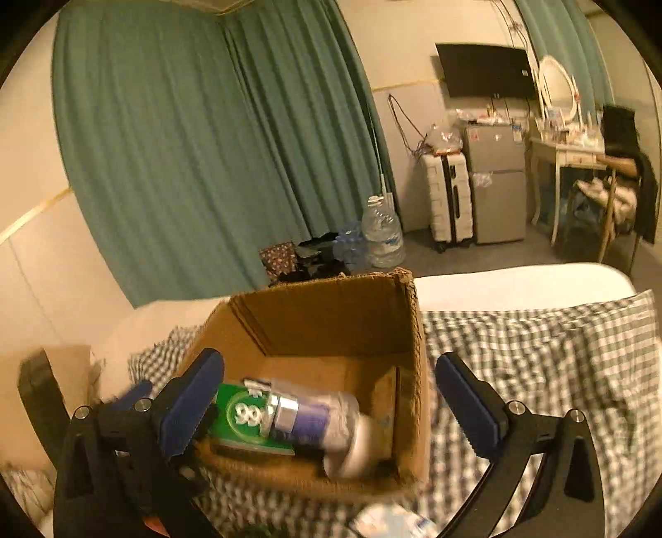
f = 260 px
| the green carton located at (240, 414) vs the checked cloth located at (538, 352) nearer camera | The green carton |
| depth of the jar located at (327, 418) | 8 inches |
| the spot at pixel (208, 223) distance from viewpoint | 50 inches |
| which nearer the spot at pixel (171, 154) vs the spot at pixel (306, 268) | The spot at pixel (171, 154) |
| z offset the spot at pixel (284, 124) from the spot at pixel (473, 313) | 56 inches |
